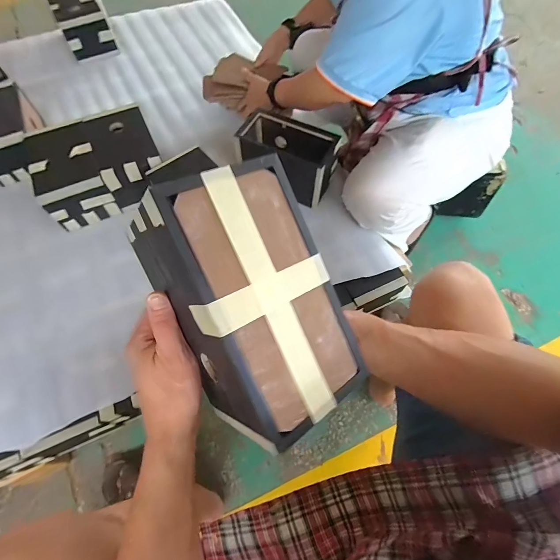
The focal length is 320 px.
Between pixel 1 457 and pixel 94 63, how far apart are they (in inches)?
46.98

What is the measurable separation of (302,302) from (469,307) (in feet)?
0.810

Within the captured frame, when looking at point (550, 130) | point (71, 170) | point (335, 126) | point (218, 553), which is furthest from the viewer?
point (550, 130)

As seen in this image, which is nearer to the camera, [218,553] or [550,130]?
[218,553]

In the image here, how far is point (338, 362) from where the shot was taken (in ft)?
0.913

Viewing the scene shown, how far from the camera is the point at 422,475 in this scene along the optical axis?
15.57 inches

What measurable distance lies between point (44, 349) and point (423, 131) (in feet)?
2.947

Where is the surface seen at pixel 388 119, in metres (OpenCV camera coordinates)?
(0.259, -0.383, 0.767)

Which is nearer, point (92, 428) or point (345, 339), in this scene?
point (345, 339)

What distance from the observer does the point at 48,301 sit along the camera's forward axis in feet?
2.130

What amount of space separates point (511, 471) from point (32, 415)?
73.9 cm

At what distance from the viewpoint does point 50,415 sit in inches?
23.02

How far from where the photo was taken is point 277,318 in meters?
0.251

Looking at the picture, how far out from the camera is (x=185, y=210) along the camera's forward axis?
22.4cm

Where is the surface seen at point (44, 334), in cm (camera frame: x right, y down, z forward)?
(-46.1, 10.7, 62.9)

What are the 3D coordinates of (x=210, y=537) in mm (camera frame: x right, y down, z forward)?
(-88, 325, 406)

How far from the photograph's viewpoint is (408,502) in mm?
403

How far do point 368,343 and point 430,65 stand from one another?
24.33 inches

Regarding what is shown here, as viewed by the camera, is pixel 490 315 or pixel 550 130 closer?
pixel 490 315

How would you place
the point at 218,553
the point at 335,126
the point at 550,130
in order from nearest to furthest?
the point at 218,553
the point at 335,126
the point at 550,130

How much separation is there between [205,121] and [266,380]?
93.6cm

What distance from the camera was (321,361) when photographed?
0.269 m

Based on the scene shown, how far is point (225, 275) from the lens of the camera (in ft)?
0.772
